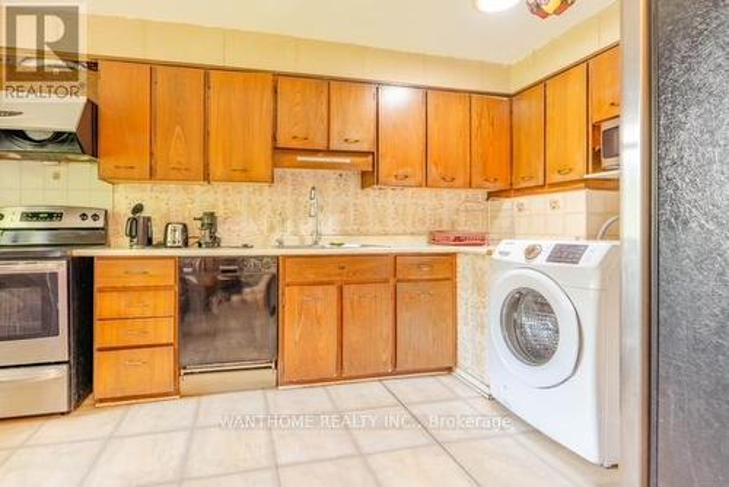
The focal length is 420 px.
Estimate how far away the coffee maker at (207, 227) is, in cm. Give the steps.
Opposite edges: (205, 211), (210, 247)
Physical size ≈ 24.3 cm
Size in the image = sqrt((210 - 205)^2 + (247 - 211)^2) = 36 px
Depth = focal length * physical size / size in the image = 420 * 24.3 / 36 = 283.5 cm
